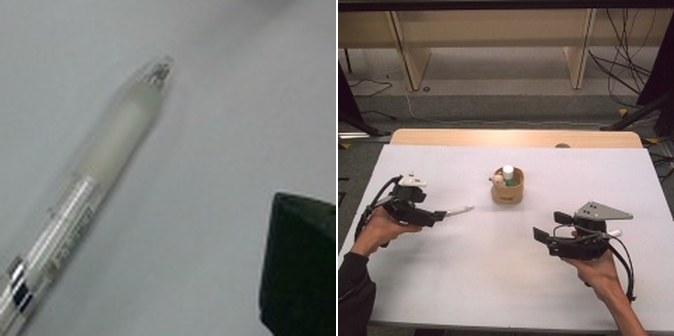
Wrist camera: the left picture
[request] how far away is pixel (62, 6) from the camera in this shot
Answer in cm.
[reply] Estimated at 19.8 cm.
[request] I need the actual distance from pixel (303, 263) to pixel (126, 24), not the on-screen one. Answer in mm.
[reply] Roughly 127 mm in a straight line.
